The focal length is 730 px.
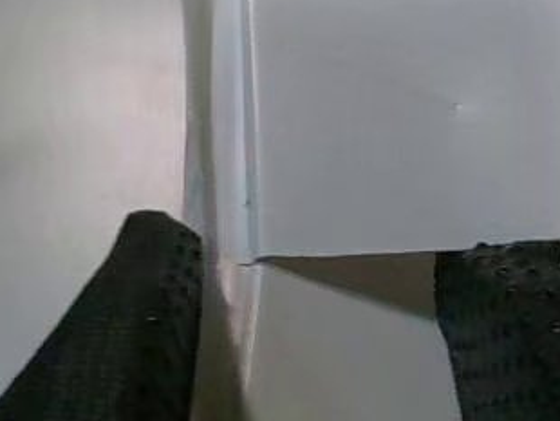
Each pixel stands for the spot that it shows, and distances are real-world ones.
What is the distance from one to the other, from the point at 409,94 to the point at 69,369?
6.3 centimetres

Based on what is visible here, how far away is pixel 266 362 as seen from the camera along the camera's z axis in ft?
0.32

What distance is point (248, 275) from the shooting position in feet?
0.33

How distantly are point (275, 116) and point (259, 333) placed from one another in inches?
1.28

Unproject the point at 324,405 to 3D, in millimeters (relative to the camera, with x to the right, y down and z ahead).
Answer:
(6, 25, 94)

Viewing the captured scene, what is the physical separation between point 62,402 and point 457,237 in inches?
2.15

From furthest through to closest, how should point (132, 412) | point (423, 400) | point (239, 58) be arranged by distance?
point (239, 58), point (423, 400), point (132, 412)

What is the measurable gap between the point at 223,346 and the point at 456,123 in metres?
0.04

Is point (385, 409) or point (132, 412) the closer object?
point (132, 412)

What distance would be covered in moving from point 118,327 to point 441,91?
60 millimetres

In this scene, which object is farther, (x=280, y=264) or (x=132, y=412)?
(x=280, y=264)

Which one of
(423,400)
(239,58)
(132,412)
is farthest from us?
(239,58)

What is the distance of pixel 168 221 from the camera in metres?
0.09

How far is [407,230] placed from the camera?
97mm

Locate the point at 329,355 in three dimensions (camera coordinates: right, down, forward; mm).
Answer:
(6, 19, 96)

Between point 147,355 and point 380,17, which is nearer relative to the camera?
point 147,355

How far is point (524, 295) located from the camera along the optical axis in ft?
0.25

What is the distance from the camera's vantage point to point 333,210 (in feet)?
0.33

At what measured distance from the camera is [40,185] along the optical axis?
0.13 m

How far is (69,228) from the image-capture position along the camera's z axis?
12.6 centimetres

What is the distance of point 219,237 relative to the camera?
0.11m

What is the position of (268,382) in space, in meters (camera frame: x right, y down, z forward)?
(-0.002, 0.022, 0.096)

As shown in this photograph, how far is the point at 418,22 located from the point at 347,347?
0.05 metres
